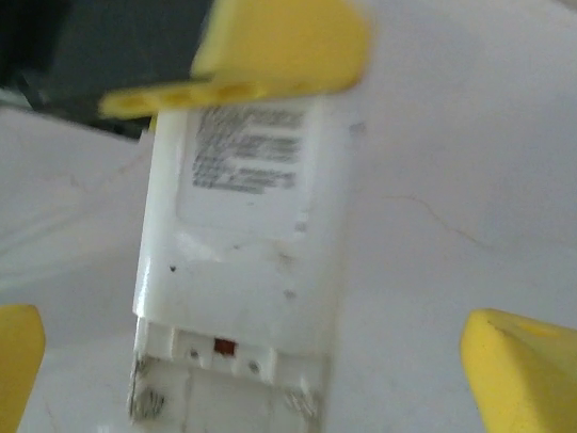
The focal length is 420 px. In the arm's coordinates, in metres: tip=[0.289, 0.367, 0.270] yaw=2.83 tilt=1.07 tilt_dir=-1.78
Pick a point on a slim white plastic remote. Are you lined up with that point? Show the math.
Slim white plastic remote: pixel (245, 241)
Spot straight below the gripper: (255, 333)
Gap right in the picture: about -0.001 m
Gap up in the picture: about 0.019 m
Picture right, in the arm's axes = (cos(yaw), sin(yaw)) = (cos(2.83), sin(2.83)) = (-0.952, 0.307)
Picture up, in the arm's axes = (-sin(yaw), cos(yaw)) = (-0.307, -0.952)
Move = gap right * picture right + gap up * picture up = -0.001 * (-0.952, 0.307) + 0.019 * (-0.307, -0.952) = (-0.005, -0.018) m
Goal = tip + move = (0.289, 0.367) + (-0.005, -0.018) = (0.284, 0.349) m
Distance to move = sqrt((-0.005)^2 + (-0.018)^2) = 0.019 m
Lined up (within 0.02 m)? 0.019 < 0.02, so yes
